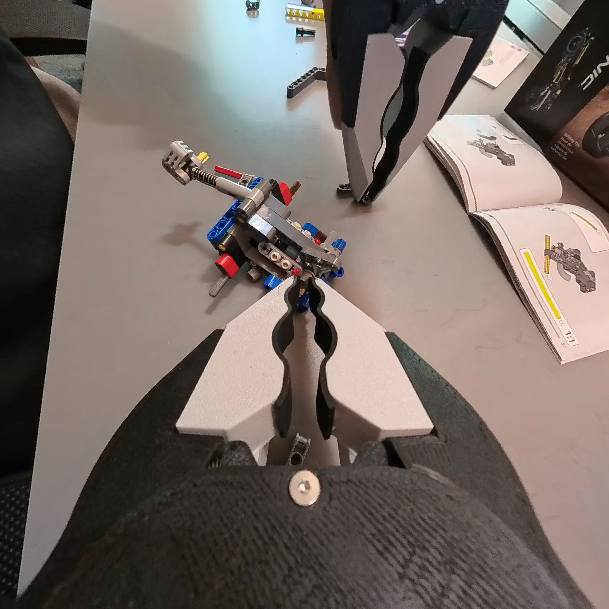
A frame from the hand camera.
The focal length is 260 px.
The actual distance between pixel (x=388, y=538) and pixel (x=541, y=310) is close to 22.4 cm.
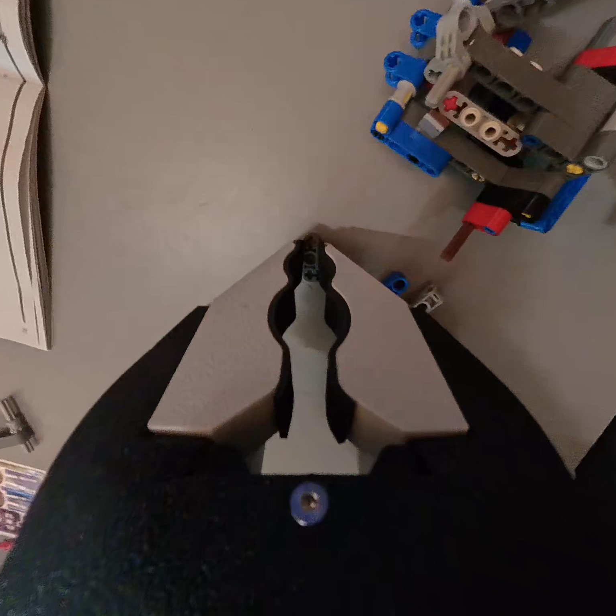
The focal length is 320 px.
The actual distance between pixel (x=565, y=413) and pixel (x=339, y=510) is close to 18.7 cm.
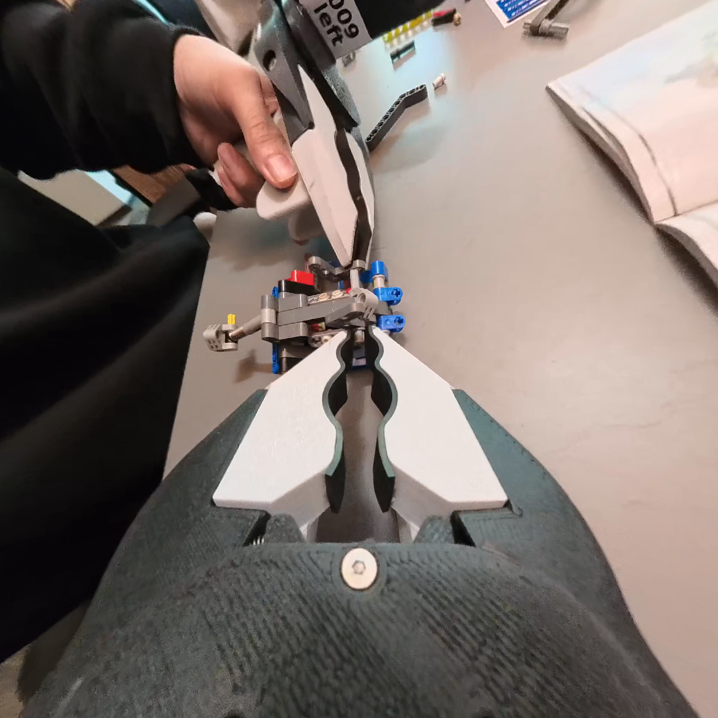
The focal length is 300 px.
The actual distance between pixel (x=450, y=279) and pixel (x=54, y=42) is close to 30.5 cm.
